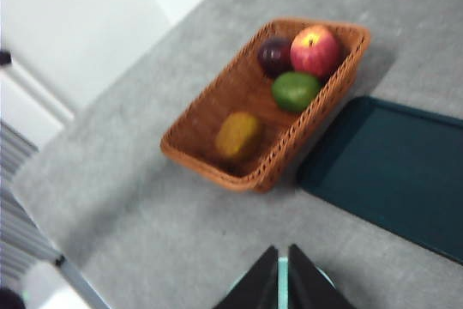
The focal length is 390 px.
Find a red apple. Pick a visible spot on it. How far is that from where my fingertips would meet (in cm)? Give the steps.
Where the fingertips would meet: at (284, 258), depth ≈ 12.3 cm
Red apple: at (315, 52), depth ≈ 51.1 cm
Forward = object depth - fingertip depth = 51.1 - 12.3 = 38.8 cm
Right of the fingertips ≈ 4.4 cm
Down from the fingertips ≈ -17.9 cm
Total distance = sqrt(forward^2 + right^2 + down^2) = sqrt(38.8^2 + 4.4^2 + (-17.9)^2) = 43.0 cm
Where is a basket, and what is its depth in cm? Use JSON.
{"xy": [241, 88], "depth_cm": 59.3}
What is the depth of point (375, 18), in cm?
62.9
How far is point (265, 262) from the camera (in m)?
0.109
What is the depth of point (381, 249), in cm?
40.2
